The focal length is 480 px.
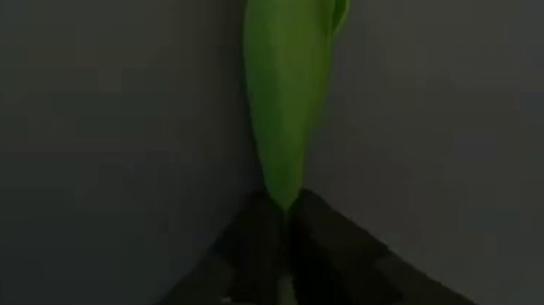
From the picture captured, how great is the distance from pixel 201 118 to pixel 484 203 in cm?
7.7

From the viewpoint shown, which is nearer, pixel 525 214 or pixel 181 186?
pixel 181 186

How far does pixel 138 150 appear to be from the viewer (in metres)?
0.103

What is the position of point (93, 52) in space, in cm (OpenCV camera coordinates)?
(-3.9, -2.2, 9.9)

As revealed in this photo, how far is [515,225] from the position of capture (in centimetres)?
13.0

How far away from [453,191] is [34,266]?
101 millimetres

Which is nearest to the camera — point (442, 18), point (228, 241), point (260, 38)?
point (228, 241)

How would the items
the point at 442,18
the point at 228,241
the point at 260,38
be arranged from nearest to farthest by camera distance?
the point at 228,241, the point at 260,38, the point at 442,18

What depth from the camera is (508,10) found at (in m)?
0.124

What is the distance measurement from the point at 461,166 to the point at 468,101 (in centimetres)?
1.7

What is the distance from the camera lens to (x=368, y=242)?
3.05 inches

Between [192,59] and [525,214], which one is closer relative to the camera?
[192,59]

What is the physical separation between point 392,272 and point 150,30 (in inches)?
2.77

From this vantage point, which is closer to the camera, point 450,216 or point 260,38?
point 260,38

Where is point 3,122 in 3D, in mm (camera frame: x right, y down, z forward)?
(-56, -6, 96)

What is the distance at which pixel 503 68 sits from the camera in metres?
0.125

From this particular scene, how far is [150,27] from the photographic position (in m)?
0.102

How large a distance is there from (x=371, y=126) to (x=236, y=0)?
0.145ft

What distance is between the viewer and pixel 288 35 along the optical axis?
0.313 feet

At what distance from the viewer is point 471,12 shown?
0.121m

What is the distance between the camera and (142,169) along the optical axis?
0.341 ft

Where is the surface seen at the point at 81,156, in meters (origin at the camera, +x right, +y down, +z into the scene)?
(-0.041, 0.001, 0.100)

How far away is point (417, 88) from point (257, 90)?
0.144 ft
